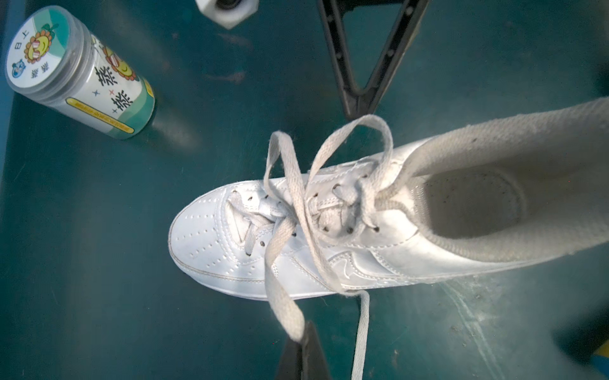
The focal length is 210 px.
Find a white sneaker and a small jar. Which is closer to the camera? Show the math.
White sneaker: at (489, 197), depth ≈ 15.3 cm
Small jar: at (64, 70), depth ≈ 18.0 cm
Compare the depths: 15.3 < 18.0
Closer: white sneaker
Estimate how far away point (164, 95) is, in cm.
26.2
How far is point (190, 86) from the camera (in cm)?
25.6
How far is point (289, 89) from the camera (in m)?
0.23
